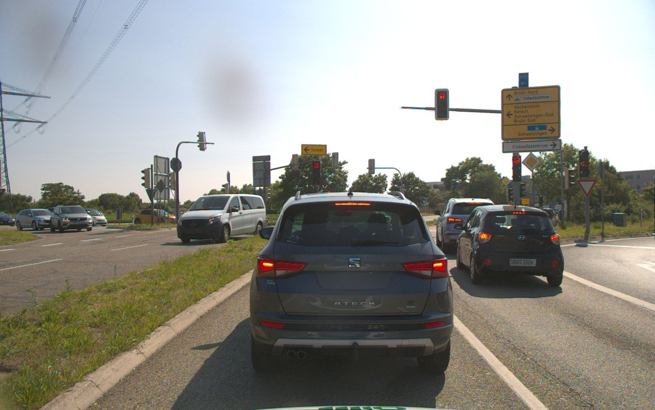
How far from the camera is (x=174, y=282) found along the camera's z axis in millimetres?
9415

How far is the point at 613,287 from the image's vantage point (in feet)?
33.5

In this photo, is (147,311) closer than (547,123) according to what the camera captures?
Yes

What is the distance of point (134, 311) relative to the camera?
6.64 meters

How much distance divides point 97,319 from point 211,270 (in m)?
4.50

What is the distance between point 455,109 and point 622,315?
18760 mm

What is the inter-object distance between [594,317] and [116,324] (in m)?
6.09

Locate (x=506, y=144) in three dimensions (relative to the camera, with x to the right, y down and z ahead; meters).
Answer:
(7.89, -2.48, 25.06)

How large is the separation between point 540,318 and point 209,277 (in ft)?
18.4

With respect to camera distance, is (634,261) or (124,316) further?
(634,261)

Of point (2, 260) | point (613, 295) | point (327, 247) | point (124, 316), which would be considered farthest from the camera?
point (2, 260)

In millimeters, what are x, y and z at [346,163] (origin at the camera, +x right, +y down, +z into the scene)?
(1795, -4815, 72597)

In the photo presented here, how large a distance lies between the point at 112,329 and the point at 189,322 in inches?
44.1

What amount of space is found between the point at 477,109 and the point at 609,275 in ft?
48.3

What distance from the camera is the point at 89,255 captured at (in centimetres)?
1623

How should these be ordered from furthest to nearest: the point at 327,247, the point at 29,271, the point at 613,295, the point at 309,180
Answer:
the point at 309,180 > the point at 29,271 > the point at 613,295 > the point at 327,247

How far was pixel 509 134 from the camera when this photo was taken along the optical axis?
82.0ft

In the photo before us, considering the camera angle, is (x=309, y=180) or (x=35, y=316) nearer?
(x=35, y=316)

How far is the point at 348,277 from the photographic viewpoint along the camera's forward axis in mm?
4351

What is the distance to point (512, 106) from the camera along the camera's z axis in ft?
81.8

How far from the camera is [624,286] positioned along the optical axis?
412 inches

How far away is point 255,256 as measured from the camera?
13712mm

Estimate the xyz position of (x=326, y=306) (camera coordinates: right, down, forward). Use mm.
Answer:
(-45, 778, 4290)
